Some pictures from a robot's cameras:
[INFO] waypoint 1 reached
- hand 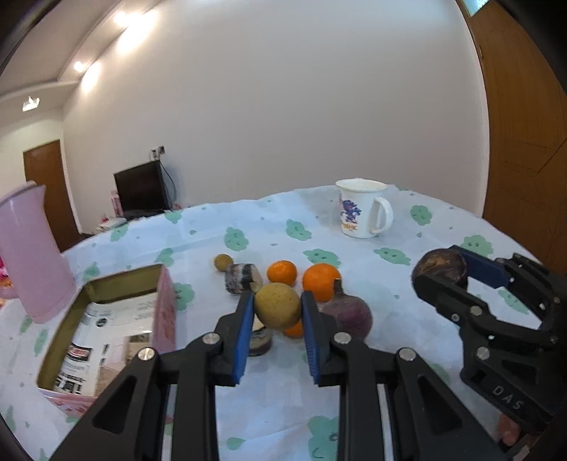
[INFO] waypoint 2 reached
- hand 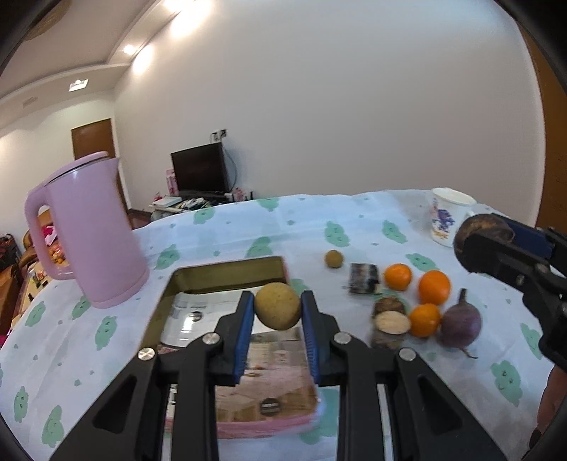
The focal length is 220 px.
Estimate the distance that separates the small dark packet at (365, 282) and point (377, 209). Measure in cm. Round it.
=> Around 23 centimetres, point to point.
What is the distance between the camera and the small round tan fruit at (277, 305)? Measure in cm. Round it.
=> I'd estimate 11 centimetres.
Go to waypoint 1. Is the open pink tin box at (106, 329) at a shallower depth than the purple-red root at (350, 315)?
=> No
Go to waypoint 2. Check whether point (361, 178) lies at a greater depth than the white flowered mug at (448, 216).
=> Yes
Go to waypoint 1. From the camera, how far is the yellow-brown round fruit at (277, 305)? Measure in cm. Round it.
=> That's 11 centimetres.
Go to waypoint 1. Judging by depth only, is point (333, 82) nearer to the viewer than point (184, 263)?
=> No
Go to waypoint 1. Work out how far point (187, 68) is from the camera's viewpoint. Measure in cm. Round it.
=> Close to 115 centimetres.
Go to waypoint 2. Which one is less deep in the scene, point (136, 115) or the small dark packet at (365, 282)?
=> Should be the small dark packet at (365, 282).
